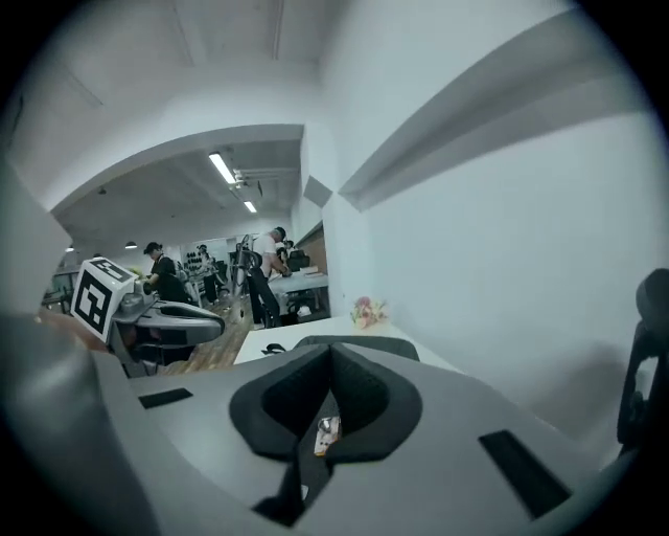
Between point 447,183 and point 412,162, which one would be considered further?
point 412,162

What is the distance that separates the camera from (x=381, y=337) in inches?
14.07

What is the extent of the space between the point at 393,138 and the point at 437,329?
782mm

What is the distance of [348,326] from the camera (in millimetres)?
637

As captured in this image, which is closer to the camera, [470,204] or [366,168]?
[470,204]

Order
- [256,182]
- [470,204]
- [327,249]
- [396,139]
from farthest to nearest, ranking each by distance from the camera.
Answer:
[256,182]
[327,249]
[396,139]
[470,204]

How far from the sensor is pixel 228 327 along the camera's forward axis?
2191 mm

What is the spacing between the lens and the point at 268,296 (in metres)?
1.087

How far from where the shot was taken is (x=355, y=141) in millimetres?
691

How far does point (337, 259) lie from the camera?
1.119 metres

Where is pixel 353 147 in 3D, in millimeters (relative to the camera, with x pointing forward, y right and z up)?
(719, 103, 628)

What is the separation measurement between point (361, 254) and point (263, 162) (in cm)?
310.9

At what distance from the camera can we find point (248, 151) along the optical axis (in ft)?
7.489

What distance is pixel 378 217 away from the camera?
2.931ft

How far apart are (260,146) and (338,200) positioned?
7.950 feet

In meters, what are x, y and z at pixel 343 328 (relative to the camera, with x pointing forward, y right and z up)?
(0.626, 0.037, -0.261)

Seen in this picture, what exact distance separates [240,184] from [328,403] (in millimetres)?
3942

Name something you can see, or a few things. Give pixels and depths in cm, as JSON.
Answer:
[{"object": "bag", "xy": [387, 344], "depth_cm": 34.3}]
